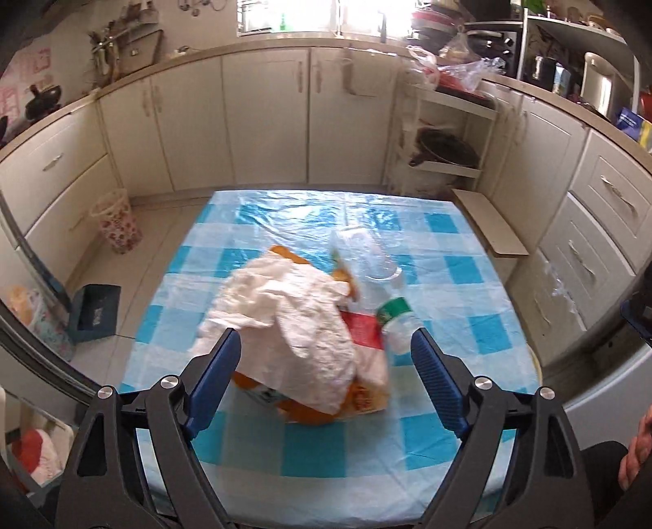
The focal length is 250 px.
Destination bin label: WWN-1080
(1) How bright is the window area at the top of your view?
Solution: Very bright, nearly washed out
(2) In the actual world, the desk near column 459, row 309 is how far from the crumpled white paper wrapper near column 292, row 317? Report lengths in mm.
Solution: 231mm.
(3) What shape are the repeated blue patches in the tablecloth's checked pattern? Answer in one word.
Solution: Square
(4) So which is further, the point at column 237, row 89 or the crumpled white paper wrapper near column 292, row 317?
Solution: The point at column 237, row 89.
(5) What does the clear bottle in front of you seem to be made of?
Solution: It seems to be made of transparent plastic.
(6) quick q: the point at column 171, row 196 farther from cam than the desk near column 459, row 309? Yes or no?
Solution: Yes.
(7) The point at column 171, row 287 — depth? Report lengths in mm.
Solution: 288mm.
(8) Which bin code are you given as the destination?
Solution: The destination bin code is WWN-1080.
